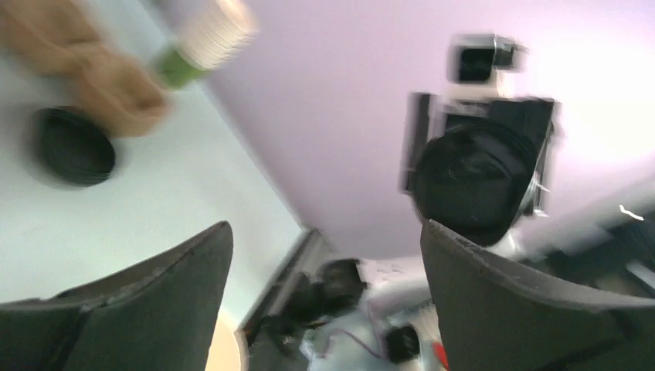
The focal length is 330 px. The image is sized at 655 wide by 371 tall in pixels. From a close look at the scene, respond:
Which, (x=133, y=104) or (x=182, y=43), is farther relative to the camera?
(x=182, y=43)

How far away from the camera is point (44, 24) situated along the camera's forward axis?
0.374 meters

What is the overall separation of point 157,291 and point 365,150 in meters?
0.781

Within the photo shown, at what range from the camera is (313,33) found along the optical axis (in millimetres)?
784

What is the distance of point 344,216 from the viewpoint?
2.987ft

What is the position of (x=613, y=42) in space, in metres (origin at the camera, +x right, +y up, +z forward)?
(0.595, 0.301, 0.688)

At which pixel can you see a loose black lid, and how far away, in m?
(73, 147), 0.373 m

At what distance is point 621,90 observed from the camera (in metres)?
0.715

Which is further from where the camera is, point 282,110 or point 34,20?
point 282,110

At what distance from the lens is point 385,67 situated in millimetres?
775

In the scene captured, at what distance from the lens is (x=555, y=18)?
2.266ft

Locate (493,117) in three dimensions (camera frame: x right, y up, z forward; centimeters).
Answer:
(14.6, 6.2, 29.4)

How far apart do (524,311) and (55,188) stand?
452 millimetres

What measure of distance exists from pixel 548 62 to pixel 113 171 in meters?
0.852

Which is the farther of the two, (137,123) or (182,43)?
(182,43)

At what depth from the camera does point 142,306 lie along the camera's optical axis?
7.7 cm

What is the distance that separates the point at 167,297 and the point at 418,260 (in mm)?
571

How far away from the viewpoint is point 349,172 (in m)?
0.870
